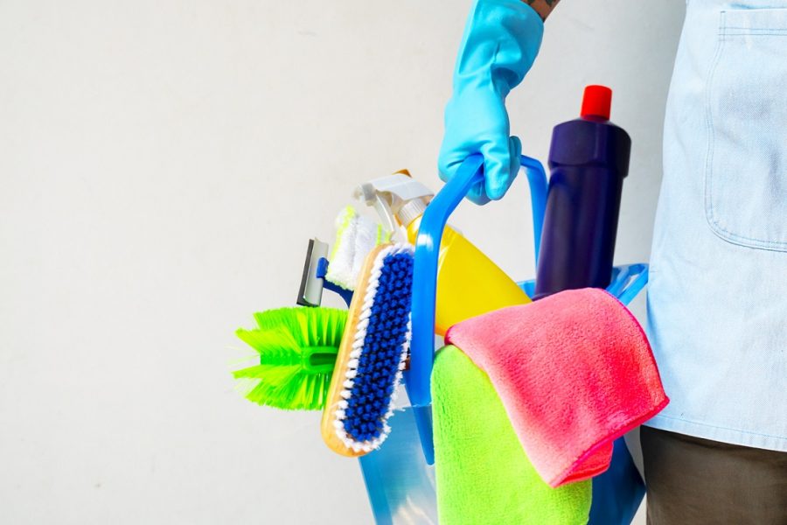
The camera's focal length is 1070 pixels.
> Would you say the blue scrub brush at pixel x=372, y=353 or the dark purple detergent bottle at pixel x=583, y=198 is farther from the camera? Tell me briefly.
The dark purple detergent bottle is the farther one.
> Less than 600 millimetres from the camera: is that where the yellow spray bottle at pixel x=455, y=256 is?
no
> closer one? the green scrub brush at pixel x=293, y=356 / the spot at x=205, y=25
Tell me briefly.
The green scrub brush at pixel x=293, y=356.
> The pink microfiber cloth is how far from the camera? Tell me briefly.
Roughly 1018 millimetres from the viewpoint.
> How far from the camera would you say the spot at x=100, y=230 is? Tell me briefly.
1562 millimetres, roughly.
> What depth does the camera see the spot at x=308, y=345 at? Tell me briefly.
I'd say 1011 millimetres.
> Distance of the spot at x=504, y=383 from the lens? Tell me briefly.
Maybe 1001 millimetres.
